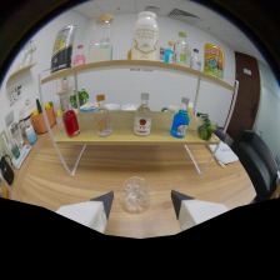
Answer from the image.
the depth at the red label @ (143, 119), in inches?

9.1

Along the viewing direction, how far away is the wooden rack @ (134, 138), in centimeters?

25.5

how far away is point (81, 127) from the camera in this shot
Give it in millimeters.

293

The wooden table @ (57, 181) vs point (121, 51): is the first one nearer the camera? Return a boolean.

true

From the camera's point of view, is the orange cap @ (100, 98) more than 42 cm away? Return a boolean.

false

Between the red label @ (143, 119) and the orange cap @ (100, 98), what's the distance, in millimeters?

103

